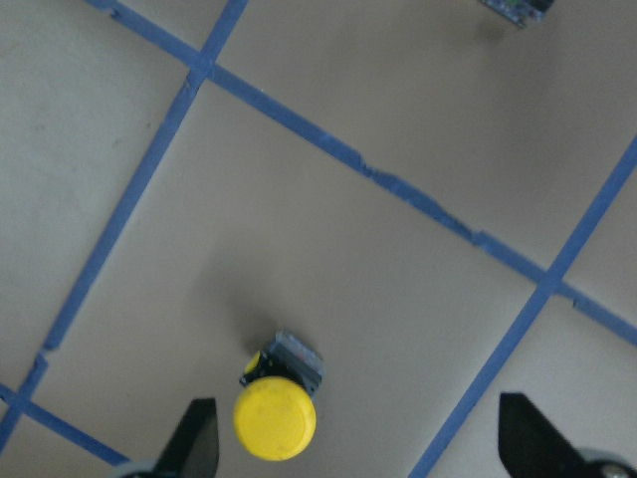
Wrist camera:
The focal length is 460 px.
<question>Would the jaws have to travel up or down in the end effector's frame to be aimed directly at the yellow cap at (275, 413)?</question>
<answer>down</answer>
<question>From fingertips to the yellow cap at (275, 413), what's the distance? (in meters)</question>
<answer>0.075</answer>
